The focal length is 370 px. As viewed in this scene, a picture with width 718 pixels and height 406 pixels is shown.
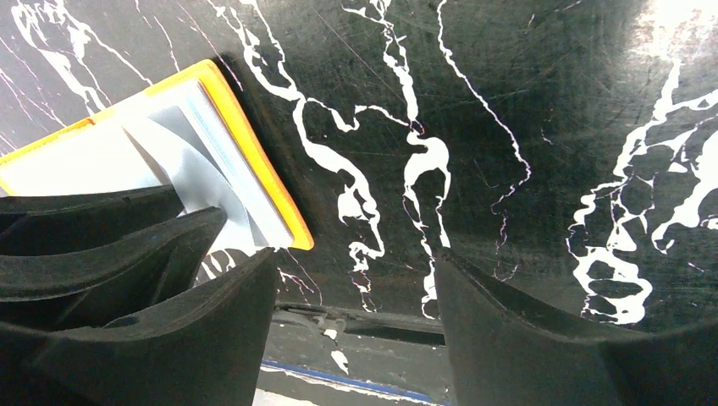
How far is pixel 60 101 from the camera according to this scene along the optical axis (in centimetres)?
22.2

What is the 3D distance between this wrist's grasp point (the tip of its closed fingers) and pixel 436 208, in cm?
4.1

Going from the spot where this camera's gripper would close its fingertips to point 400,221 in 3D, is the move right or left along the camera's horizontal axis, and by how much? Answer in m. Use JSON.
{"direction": "right", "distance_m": 0.021}

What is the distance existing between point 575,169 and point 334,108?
0.09 m

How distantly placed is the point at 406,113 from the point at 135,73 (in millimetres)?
140

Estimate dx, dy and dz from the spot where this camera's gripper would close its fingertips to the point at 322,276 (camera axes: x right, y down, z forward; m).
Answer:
(-0.021, 0.023, 0.074)

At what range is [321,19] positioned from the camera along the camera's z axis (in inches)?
5.08

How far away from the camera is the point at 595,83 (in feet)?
0.35

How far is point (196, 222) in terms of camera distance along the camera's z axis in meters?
0.18

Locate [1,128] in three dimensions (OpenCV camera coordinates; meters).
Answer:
(-0.270, -0.059, 0.274)

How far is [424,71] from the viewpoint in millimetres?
126

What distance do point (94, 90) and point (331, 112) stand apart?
0.15 metres

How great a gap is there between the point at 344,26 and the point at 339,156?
54 mm

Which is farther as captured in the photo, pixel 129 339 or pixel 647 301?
pixel 647 301

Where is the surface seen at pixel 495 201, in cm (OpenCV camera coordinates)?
(5.4, -0.2, 14.5)

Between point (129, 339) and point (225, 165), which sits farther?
point (225, 165)

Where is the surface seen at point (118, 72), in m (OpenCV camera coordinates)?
(-0.124, -0.069, 0.187)

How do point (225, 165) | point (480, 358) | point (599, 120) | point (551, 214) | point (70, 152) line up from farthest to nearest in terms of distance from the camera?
point (70, 152) > point (225, 165) > point (551, 214) > point (599, 120) > point (480, 358)

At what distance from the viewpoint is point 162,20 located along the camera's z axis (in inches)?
6.14

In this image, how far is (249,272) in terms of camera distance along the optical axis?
112 millimetres

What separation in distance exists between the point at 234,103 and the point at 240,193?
4.6 centimetres

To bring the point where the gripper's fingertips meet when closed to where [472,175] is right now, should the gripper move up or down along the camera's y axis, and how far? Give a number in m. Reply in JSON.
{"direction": "up", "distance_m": 0.031}

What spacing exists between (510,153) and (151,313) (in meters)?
0.12

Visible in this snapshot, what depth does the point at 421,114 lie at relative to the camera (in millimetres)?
136

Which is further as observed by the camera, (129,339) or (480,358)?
(480,358)

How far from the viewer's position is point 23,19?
0.19 meters

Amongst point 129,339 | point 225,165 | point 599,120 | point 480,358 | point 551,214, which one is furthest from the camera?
point 225,165
